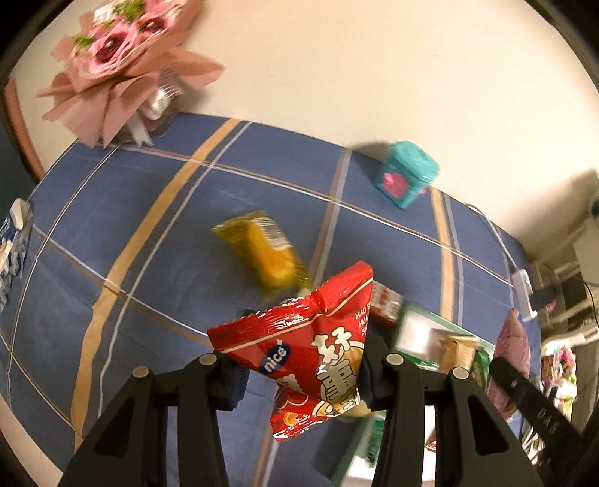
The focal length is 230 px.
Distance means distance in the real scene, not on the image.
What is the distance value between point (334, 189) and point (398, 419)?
32.7 cm

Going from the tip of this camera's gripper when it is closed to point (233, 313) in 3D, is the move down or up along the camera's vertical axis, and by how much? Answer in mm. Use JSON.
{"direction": "down", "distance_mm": 24}

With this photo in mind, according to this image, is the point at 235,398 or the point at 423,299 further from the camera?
the point at 423,299

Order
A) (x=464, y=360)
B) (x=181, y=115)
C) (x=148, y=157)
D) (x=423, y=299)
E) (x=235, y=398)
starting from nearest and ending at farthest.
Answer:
(x=235, y=398)
(x=464, y=360)
(x=423, y=299)
(x=148, y=157)
(x=181, y=115)

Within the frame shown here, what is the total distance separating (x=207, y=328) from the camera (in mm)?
217

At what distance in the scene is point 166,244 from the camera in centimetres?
24.8

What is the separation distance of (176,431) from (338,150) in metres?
0.486

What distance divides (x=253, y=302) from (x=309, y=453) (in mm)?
179

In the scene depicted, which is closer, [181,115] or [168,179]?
[168,179]

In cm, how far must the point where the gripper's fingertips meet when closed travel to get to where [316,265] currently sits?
14.7

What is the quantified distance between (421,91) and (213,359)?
1.449 feet

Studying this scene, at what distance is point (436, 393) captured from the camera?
0.200 ft

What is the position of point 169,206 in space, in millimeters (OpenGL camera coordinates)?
(-174, 68, -272)

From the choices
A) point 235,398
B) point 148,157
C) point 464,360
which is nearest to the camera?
point 235,398

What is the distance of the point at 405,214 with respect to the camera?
13.86 inches

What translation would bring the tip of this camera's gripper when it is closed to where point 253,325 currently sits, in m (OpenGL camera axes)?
(-0.016, 0.010, 0.052)

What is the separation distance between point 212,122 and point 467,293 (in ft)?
1.837

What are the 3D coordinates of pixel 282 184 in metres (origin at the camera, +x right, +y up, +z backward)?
(-0.023, 0.106, -0.323)

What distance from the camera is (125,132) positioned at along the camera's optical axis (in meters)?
0.301

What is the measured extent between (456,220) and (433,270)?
0.549 ft

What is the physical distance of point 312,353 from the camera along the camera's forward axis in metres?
0.077

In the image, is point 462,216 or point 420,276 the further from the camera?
point 462,216

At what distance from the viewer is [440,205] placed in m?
0.391

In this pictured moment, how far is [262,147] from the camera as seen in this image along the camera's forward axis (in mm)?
357

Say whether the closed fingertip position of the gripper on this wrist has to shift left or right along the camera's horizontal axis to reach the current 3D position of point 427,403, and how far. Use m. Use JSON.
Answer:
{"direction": "right", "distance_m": 0.048}

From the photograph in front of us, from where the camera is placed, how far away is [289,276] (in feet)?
0.752

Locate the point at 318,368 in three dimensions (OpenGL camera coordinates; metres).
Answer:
(0.007, -0.041, -0.077)
